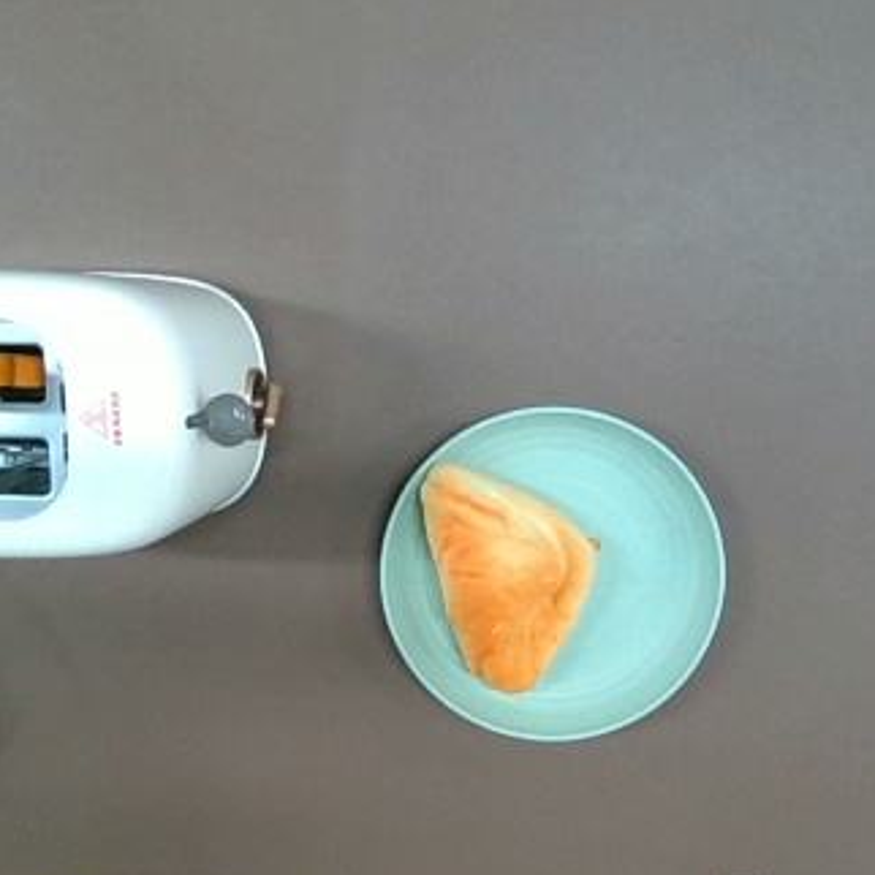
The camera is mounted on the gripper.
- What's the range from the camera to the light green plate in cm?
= 62.9
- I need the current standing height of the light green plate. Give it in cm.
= 1.6
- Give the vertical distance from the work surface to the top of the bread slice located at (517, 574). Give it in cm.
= 4.9
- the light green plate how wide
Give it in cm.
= 20.2
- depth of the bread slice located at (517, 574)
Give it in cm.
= 58.7
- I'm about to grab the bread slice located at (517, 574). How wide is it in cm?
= 9.5
